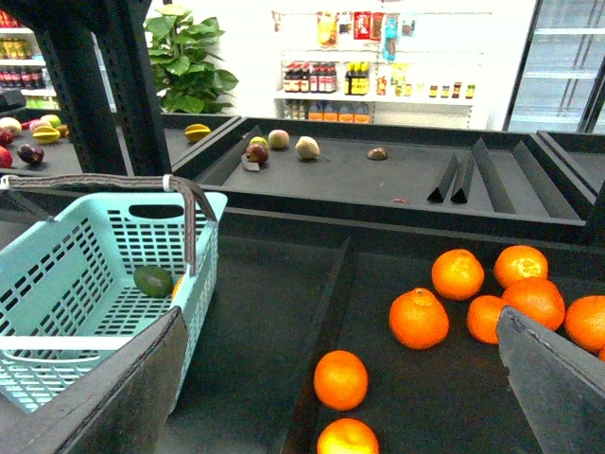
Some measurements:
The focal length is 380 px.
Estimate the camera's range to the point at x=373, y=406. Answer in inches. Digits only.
21

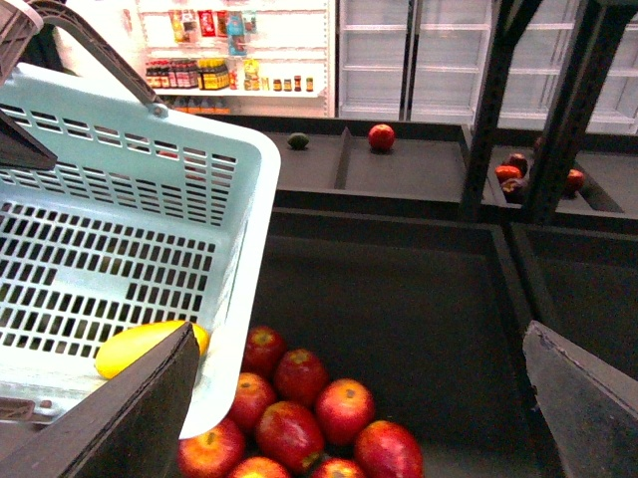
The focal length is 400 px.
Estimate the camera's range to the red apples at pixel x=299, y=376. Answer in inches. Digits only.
21

